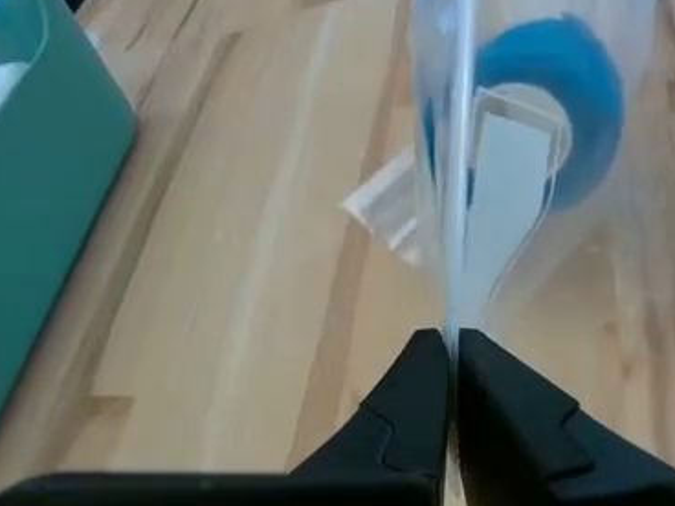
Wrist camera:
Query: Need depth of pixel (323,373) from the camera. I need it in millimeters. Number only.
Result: 206
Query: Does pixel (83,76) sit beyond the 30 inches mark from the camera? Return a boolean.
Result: false
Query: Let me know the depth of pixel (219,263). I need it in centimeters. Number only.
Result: 26.0
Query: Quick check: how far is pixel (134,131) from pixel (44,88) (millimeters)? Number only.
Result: 72
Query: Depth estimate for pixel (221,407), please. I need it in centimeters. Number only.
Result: 21.5
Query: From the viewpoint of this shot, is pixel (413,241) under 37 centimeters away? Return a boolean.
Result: true
